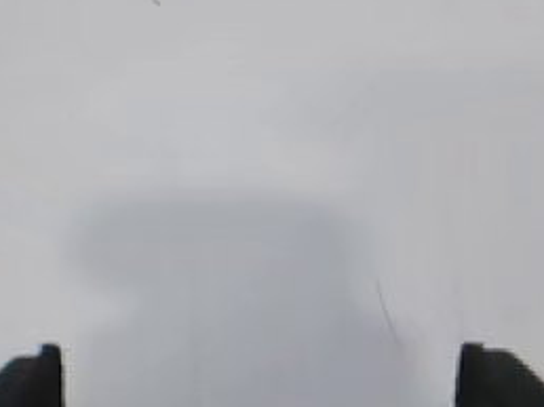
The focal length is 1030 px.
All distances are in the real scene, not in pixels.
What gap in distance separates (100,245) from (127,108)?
65mm

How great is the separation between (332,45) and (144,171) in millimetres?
101

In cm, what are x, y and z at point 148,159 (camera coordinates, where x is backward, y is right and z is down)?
(-39.5, -4.7, -1.7)

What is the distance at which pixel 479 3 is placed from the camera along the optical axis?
450mm

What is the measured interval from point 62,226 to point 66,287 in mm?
26

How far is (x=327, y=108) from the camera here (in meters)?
0.413

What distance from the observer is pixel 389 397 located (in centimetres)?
34.1

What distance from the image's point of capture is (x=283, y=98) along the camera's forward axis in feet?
1.364

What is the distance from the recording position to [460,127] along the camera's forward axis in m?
0.409

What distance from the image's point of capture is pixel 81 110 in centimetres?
40.9

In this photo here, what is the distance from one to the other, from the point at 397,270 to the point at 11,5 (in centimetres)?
20.3

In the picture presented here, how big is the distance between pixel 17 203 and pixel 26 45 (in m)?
0.081

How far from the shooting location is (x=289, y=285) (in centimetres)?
36.5

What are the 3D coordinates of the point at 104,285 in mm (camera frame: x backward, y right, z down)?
(-363, -59, 29)

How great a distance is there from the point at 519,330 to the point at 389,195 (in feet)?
0.230

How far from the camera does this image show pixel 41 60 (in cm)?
42.4

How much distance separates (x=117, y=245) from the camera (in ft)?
1.221

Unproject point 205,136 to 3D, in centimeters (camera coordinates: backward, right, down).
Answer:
(-40.3, -2.6, -2.6)
